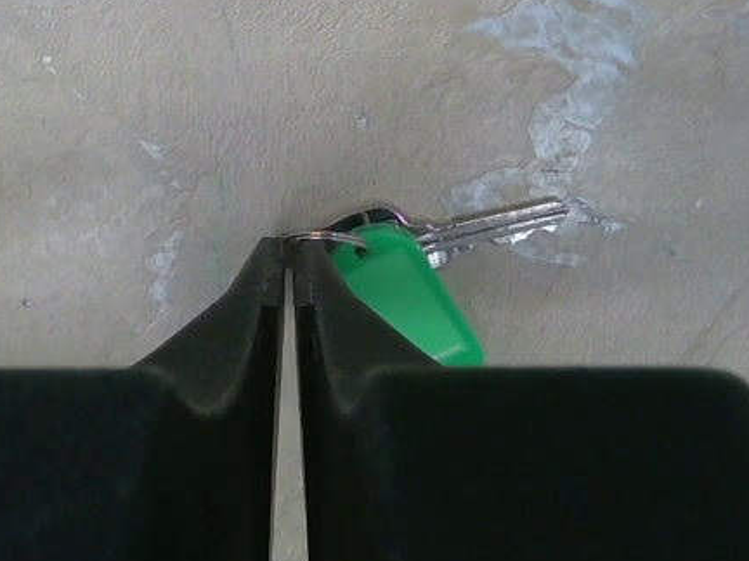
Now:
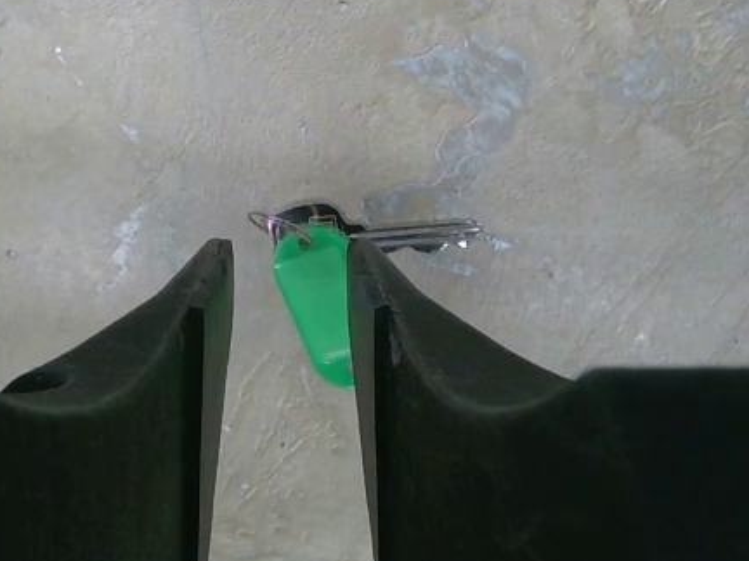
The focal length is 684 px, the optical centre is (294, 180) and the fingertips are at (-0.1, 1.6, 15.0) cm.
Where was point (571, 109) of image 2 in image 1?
[693, 58]
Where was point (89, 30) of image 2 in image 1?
[82, 30]
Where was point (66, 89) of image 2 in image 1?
[65, 106]
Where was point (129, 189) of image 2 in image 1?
[158, 215]
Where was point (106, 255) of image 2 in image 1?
[141, 292]
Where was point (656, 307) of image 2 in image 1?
out of view
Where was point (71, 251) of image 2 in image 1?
[99, 293]
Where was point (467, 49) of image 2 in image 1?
out of view
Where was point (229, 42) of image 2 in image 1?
[261, 25]
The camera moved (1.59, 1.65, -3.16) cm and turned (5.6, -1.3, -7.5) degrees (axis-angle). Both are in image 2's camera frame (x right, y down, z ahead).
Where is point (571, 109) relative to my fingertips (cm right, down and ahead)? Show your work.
Same point in image 1: (693, 58)
Lens distortion: small
Corrected for the turn = (693, 58) rotated by (-5.6, 1.3, 7.5) degrees = (719, 179)
Parallax in x = 719 − 571 = 148 px
Pixels from centre = 719 − 294 = 425 px
Depth = (focal length × move right − pixels from centre × move ahead) / parallax = (684 × 1.59 − 425 × (-3.16)) / 148 = (1087.56 − (-1343)) / 148 = 2430.56 / 148 = 16.4 cm
Right of the camera = (x − centre x) × depth / focal length = (571 − 294) × 16.4 / 684 = 6.6 cm
Down from the camera = (y − centre y) × depth / focal length = (109 − 180) × 16.4 / 684 = -1.7 cm
Offset = (right, down, depth) − fingertips = (6.6, -1.7, 16.4) − (-0.1, 1.6, 15.0) = (6.7, -3.3, 1.4) cm
If I closed now, would that point be between the fingertips? no
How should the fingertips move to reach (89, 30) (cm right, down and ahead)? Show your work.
Same point in image 1: (82, 30)
Lens distortion: small
Corrected for the turn = (82, 30) rotated by (-5.6, 1.3, 7.5) degrees = (119, 75)
Parallax in y = 75 − 30 = 45 px
Pixels from centre = 75 − 180 = -105 px
Depth = (focal length × move down − pixels from centre × move ahead) / parallax = (684 × 1.65 − (-105) × (-3.16)) / 45 = (1128.6 − 331.8) / 45 = 796.8 / 45 = 17.7 cm
Right of the camera = (x − centre x) × depth / focal length = (89 − 294) × 17.7 / 684 = -5.3 cm
Down from the camera = (y − centre y) × depth / focal length = (30 − 180) × 17.7 / 684 = -3.9 cm
Offset = (right, down, depth) − fingertips = (-5.3, -3.9, 17.7) − (-0.1, 1.6, 15.0) = (-5.2, -5.5, 2.7) cm
If I closed now, would that point be between the fingertips? no
